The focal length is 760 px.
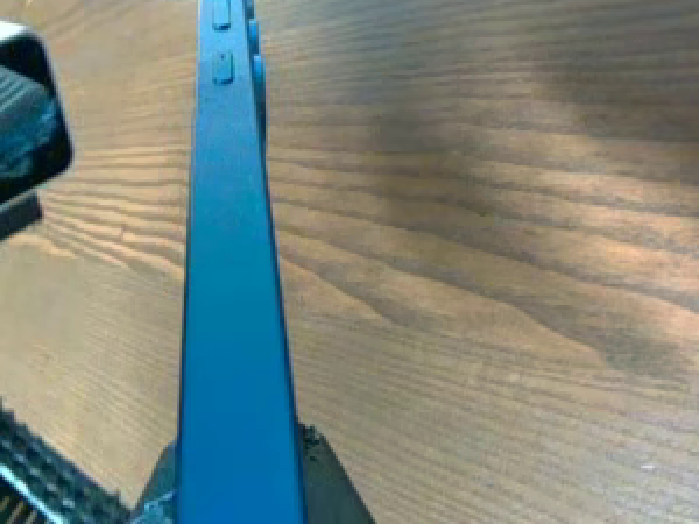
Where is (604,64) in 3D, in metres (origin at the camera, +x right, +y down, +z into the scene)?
(0.083, -0.066, 0.263)

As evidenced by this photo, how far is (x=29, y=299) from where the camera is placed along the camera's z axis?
53.7 cm

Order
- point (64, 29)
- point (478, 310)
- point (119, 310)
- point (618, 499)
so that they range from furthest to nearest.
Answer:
point (64, 29) → point (119, 310) → point (478, 310) → point (618, 499)

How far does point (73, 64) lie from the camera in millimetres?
599

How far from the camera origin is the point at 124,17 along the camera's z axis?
0.548 metres

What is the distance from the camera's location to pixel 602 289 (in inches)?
9.59

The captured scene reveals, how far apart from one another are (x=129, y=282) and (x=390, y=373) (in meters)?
0.211

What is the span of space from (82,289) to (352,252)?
0.784 ft

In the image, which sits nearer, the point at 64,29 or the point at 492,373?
the point at 492,373

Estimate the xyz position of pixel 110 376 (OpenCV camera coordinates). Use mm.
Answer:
(-139, 67, 427)

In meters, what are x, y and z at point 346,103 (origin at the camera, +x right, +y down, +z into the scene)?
(-0.003, -0.072, 0.346)

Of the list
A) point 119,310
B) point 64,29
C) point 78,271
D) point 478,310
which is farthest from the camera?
point 64,29

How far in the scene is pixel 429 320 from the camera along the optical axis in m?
0.283

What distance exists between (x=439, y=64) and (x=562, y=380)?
13.8cm

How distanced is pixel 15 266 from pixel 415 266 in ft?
1.323

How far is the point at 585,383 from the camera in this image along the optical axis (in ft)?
0.786

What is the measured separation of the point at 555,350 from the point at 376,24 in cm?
17.5

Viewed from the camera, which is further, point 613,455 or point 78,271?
point 78,271

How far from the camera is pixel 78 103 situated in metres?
0.568

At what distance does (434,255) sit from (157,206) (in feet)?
0.695

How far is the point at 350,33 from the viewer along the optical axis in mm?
356

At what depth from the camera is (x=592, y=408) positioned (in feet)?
0.774
